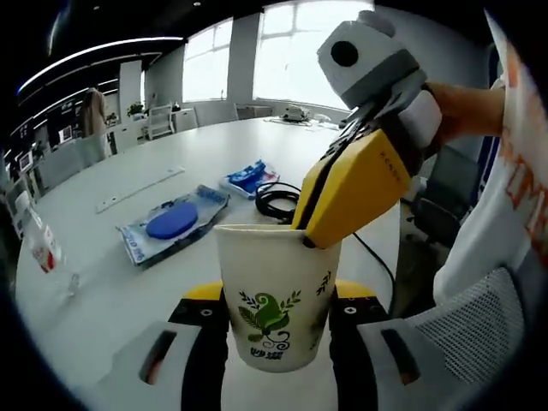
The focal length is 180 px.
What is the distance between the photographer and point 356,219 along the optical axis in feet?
0.198

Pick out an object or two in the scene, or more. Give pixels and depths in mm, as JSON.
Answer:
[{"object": "upright paper cup", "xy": [276, 300], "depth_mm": 71}]

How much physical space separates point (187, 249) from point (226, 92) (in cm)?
336.0

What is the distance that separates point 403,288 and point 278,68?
295.2 centimetres

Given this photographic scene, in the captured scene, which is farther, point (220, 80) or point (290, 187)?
point (220, 80)

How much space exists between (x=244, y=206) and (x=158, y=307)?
0.789 ft

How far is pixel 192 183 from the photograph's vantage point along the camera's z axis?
409 mm

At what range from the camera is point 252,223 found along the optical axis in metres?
0.308

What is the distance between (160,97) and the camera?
3.890 metres

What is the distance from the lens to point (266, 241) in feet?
0.229

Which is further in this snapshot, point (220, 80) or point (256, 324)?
point (220, 80)

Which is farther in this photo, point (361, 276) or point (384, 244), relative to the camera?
point (384, 244)

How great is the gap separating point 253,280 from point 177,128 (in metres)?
3.501

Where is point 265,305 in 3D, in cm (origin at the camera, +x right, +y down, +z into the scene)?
(-0.6, 4.5, 7.1)

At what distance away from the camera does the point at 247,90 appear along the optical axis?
2.503 meters

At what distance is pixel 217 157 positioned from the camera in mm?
563

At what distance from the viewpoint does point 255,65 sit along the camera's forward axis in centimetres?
221.3

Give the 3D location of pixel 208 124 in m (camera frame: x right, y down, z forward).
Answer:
(-0.585, -0.648, 1.311)
